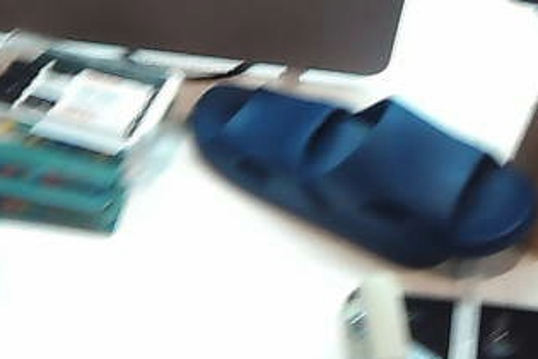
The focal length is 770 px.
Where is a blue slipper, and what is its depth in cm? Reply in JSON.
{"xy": [380, 176], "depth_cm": 63.1}
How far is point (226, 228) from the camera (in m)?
0.689
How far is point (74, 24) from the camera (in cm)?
80.0
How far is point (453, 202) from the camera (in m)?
0.620
